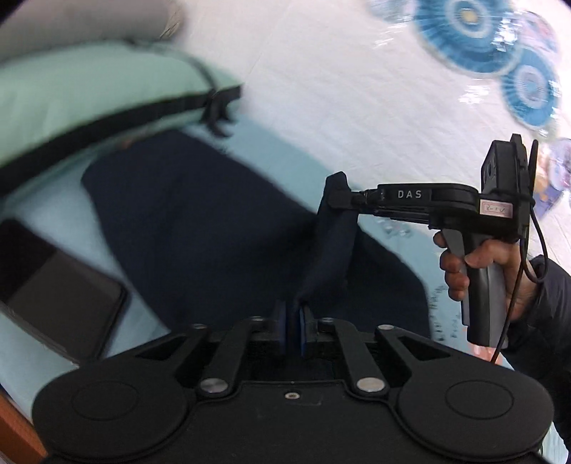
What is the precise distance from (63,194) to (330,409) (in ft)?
0.828

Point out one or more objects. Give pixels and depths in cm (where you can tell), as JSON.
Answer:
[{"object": "small white label", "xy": [497, 210], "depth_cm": 16.4}, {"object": "navy pants", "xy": [200, 221]}, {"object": "bed", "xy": [400, 250]}]

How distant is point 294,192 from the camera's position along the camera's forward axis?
0.370m

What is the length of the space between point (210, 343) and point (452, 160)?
2.111 ft

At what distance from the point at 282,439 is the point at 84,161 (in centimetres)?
29.2

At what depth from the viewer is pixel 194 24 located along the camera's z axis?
0.436 m

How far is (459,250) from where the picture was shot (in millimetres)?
203

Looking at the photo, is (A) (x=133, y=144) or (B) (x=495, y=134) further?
(B) (x=495, y=134)

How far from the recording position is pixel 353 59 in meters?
0.448

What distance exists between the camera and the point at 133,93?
22.8 centimetres

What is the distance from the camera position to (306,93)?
51.0 cm

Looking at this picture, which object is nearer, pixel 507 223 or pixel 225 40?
pixel 507 223

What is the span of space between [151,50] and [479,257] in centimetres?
54.0

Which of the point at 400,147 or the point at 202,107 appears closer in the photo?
the point at 202,107

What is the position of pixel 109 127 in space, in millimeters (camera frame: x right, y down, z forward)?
(-182, -116, 204)

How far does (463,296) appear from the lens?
0.203 m

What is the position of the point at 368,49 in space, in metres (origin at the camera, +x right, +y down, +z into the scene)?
(0.165, -0.402, 0.427)

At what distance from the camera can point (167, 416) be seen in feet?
0.140
